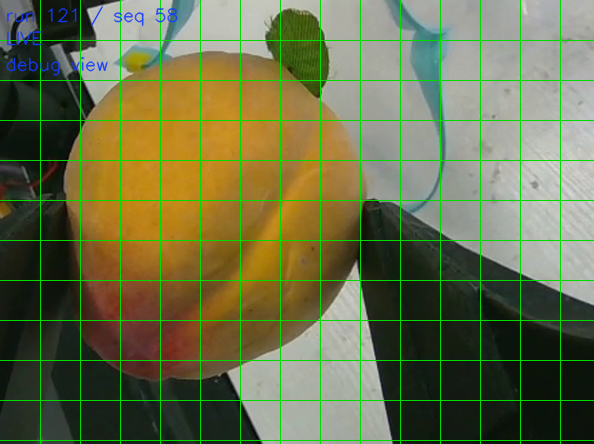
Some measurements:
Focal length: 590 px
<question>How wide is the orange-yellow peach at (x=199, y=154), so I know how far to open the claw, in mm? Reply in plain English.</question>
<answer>Around 68 millimeters, I'd say.</answer>
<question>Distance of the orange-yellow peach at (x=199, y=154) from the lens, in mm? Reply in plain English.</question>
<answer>The orange-yellow peach at (x=199, y=154) sits about 120 millimeters away.</answer>
